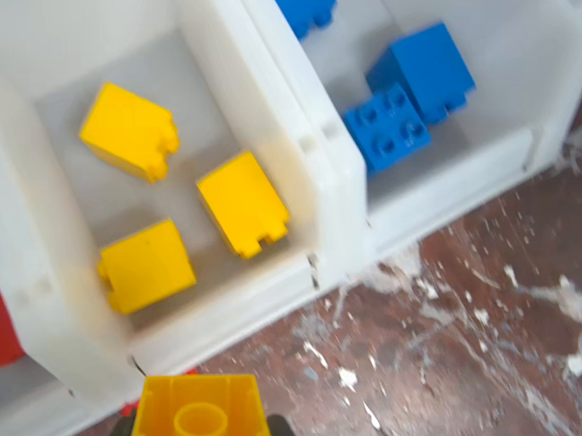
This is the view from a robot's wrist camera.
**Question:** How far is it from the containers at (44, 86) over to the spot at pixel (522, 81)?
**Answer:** That's roughly 24.8 centimeters.

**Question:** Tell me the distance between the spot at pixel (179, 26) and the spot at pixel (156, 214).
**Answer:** It comes to 10.8 centimeters.

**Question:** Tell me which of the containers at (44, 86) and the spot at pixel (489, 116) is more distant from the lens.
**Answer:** The spot at pixel (489, 116), it's more distant.

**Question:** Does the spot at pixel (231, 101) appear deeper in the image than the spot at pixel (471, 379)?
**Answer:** no

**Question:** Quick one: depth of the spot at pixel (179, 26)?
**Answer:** Maybe 21.7 centimeters.

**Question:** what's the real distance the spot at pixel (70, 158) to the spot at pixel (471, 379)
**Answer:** Looks like 25.6 centimeters.

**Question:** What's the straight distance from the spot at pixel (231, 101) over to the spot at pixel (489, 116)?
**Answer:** Looks like 13.8 centimeters.

